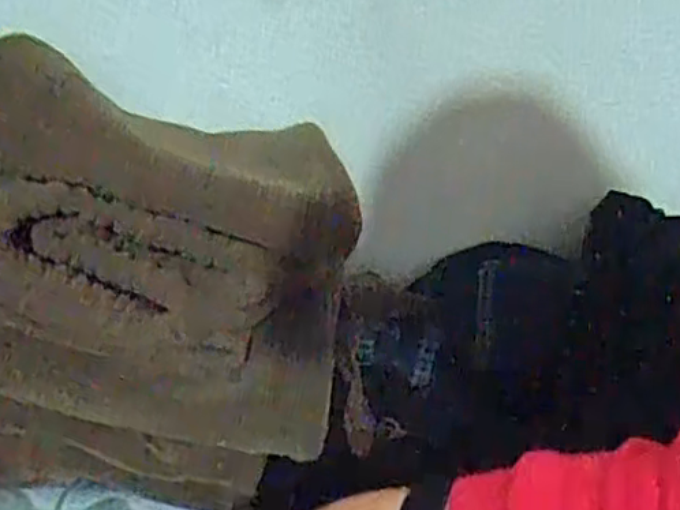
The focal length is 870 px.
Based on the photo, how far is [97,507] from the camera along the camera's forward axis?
61.2 centimetres

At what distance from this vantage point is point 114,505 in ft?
2.009

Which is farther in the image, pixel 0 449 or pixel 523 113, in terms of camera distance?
pixel 523 113

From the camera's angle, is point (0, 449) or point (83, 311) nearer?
point (83, 311)

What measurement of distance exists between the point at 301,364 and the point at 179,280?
9.6cm

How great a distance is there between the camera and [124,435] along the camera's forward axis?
564mm

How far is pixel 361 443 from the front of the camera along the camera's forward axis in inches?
22.84

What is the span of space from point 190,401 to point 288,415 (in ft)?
0.208

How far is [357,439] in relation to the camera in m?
0.579

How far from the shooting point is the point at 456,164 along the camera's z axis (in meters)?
0.822

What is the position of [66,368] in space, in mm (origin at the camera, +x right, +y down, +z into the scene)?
(-169, 70, 546)

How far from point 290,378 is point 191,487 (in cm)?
10.3

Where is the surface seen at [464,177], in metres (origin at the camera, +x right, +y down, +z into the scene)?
(0.122, -0.076, 0.843)

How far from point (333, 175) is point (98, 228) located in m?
0.149

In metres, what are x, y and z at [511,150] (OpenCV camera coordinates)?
(0.156, -0.095, 0.780)

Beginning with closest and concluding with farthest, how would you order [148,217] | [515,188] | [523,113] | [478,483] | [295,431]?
1. [478,483]
2. [148,217]
3. [295,431]
4. [523,113]
5. [515,188]

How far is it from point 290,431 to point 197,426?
0.060 metres

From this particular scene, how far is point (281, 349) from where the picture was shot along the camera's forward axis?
55.6cm

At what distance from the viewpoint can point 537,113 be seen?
28.48 inches

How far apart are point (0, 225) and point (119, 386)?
12.1 centimetres

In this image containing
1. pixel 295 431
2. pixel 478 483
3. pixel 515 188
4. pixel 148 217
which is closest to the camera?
pixel 478 483

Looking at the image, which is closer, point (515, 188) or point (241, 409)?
point (241, 409)

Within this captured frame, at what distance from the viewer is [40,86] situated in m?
0.542
